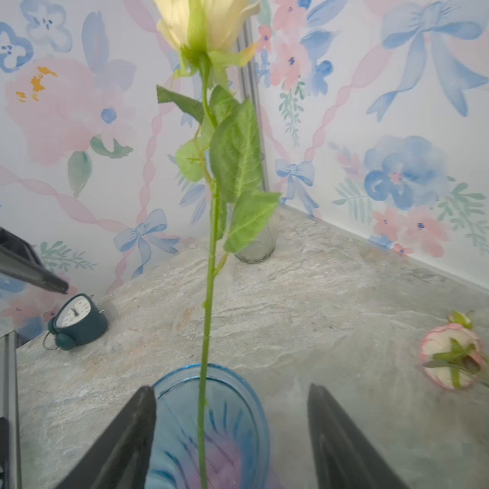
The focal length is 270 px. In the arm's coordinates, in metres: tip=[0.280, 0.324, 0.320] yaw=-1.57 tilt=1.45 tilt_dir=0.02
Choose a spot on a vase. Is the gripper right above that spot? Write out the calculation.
Vase: pixel (248, 459)
Where the gripper would land: below the picture
Gap right in the picture ≈ -0.006 m
Gap up in the picture ≈ 0.019 m
Picture right, in the arm's axes = (cos(yaw), sin(yaw)) = (cos(-1.57), sin(-1.57)) = (0.001, -1.000)
Picture up, in the arm's axes = (-sin(yaw), cos(yaw)) = (1.000, 0.001)
Move = gap right × picture right + gap up × picture up = -0.006 × (0.001, -1.000) + 0.019 × (1.000, 0.001) = (0.019, 0.006) m
Goal = tip + move = (0.280, 0.324) + (0.019, 0.006) = (0.299, 0.330) m
Length of the move = √(0.019² + 0.006²) = 0.01992 m
Lined up (within 0.02 m)? 0.01992 < 0.02, so yes
